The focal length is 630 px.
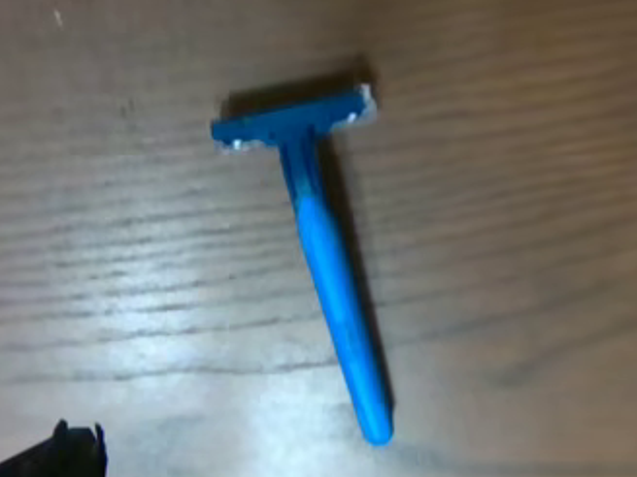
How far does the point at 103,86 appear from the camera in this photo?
0.572 feet

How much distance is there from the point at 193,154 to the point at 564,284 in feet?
0.382

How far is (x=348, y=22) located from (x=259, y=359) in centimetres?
10.6

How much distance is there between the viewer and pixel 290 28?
165 millimetres

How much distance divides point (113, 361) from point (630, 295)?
16.4cm

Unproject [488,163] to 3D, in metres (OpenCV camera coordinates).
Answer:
(0.049, -0.021, 0.175)

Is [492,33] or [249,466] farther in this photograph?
[249,466]

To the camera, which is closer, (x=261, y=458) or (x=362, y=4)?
(x=362, y=4)

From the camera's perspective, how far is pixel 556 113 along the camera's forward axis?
0.168 m

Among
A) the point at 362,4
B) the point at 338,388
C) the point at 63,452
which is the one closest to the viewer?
the point at 63,452

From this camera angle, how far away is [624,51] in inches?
6.33

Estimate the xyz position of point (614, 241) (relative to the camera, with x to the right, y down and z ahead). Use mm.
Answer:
(90, 1, 181)

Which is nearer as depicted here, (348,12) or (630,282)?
(348,12)

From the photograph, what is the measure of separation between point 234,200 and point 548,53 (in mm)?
96

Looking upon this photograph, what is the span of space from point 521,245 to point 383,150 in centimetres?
5.1

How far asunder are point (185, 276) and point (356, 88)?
2.96 inches

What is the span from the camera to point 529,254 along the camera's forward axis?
0.606 feet

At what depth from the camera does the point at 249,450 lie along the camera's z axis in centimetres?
21.8

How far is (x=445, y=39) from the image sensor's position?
16.4 cm

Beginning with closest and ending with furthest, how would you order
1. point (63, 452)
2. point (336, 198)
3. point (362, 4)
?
point (63, 452) < point (362, 4) < point (336, 198)

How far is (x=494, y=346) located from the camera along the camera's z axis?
0.198m

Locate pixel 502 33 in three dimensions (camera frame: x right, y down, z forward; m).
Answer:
(0.048, -0.054, 0.162)

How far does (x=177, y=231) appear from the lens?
0.189 m
